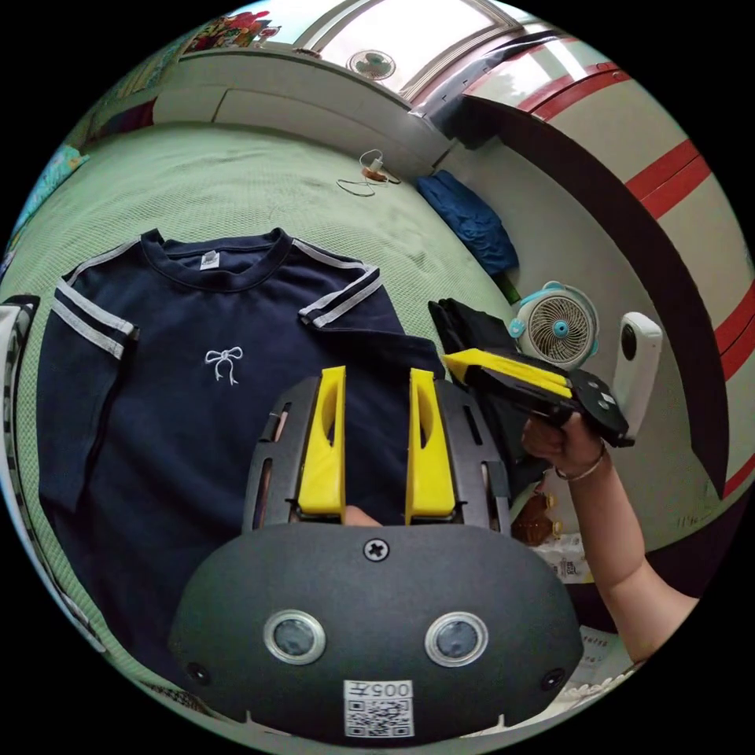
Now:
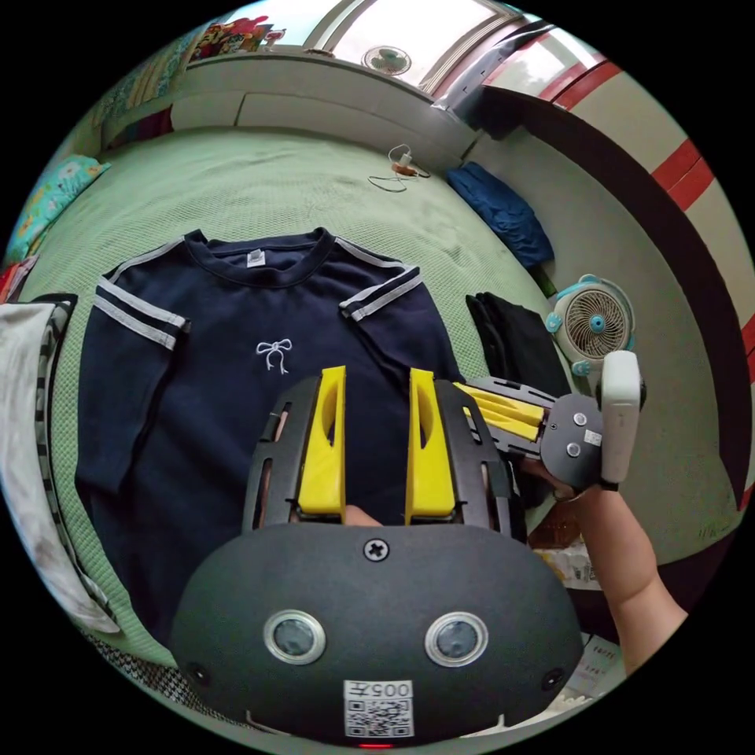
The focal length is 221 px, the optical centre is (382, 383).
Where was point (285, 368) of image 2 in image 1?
[235, 378]
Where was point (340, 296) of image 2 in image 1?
[296, 301]
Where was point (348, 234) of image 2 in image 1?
[309, 237]
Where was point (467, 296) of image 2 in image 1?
[430, 303]
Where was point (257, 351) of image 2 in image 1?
[206, 360]
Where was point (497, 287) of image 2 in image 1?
[460, 294]
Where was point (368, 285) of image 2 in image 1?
[327, 289]
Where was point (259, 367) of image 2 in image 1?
[208, 378]
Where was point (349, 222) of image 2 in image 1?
[311, 225]
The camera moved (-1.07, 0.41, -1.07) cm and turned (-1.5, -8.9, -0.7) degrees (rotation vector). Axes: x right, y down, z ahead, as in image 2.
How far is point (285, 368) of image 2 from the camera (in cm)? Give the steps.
Same point in image 1: (235, 378)
Lens distortion: too large to triangulate
Depth by eye: about 21.5 cm
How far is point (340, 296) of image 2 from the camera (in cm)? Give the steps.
Same point in image 1: (296, 301)
Lens distortion: small
With the camera's turn undone = (296, 301) rotated by (1.5, 8.9, 0.7) degrees = (334, 297)
Parallax in x = 334 - 340 = -6 px, too small to triangulate
Depth by eye: about 27.0 cm
